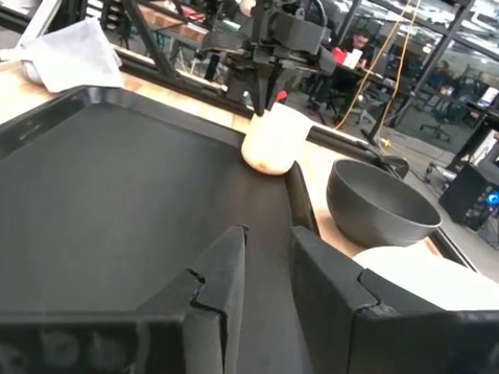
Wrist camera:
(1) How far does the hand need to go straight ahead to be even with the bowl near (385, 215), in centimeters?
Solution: 25.4 centimeters from the fingertips.
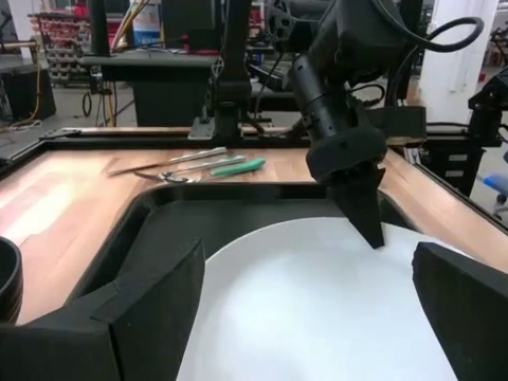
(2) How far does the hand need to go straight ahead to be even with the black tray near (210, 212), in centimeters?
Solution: 35.8 centimeters from the fingertips.
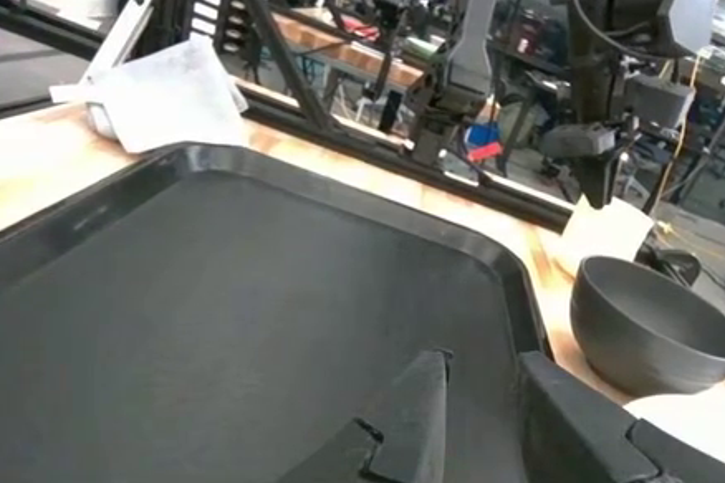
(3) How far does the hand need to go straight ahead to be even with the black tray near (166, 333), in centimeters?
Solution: 18.6 centimeters from the fingertips.
